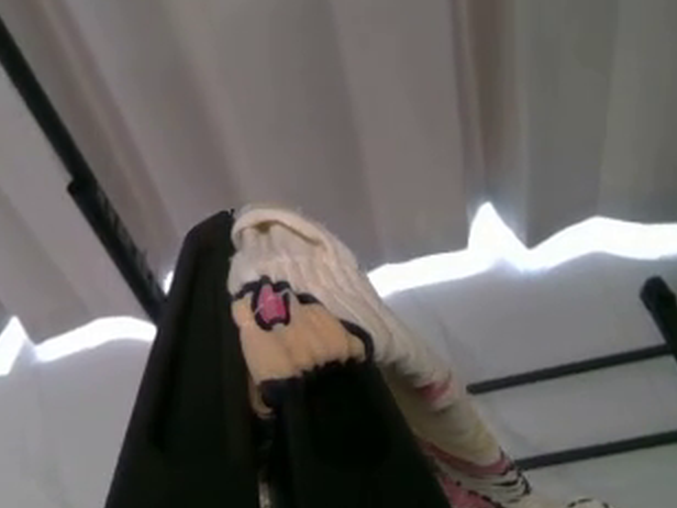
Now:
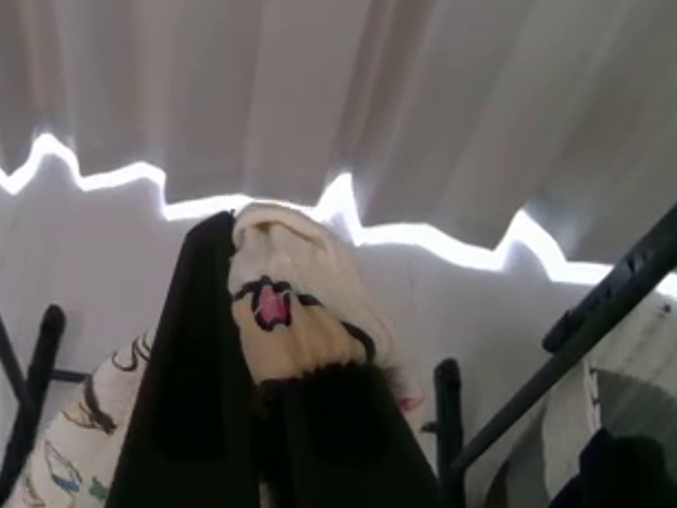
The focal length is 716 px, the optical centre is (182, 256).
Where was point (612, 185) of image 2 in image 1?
out of view
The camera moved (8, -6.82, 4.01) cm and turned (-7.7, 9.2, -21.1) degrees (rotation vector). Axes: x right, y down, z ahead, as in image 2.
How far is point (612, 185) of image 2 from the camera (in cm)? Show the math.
In image 1: out of view, so can't triangulate
Depth: about 108.2 cm
